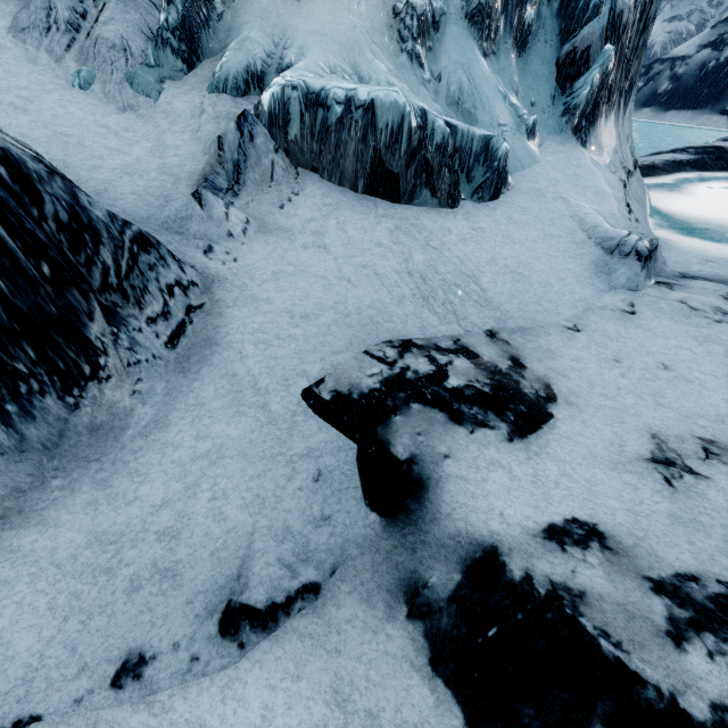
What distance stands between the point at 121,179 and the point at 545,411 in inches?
234

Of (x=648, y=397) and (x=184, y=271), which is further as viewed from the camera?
(x=648, y=397)

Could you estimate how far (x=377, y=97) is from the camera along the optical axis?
5184 mm

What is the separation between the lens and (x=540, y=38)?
914 cm

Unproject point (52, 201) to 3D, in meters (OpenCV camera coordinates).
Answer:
(-2.58, -1.34, 3.01)

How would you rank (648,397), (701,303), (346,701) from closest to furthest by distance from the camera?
(346,701) < (648,397) < (701,303)

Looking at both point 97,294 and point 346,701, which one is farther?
point 97,294

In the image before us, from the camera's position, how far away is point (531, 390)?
414 centimetres

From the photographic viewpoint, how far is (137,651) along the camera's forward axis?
2.48m

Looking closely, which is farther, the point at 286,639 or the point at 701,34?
the point at 701,34

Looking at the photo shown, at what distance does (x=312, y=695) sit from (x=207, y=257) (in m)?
4.27

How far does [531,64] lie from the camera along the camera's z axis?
9.23 m

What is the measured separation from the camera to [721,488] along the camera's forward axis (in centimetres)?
323

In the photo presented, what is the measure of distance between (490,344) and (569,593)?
9.62ft

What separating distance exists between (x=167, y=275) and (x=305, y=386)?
1.81 m

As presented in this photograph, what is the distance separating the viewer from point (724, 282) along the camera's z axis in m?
6.79

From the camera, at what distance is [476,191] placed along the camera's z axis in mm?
6805

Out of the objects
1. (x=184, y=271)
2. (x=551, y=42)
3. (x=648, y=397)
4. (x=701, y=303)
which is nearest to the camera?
(x=184, y=271)

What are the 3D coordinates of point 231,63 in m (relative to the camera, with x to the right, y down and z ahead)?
(-2.22, -5.04, 6.09)

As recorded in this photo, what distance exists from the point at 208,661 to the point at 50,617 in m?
1.17

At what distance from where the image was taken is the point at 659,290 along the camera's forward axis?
6.21m

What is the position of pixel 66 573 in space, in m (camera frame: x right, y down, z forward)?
(-2.21, 1.56, 2.70)

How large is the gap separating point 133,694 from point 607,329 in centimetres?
648
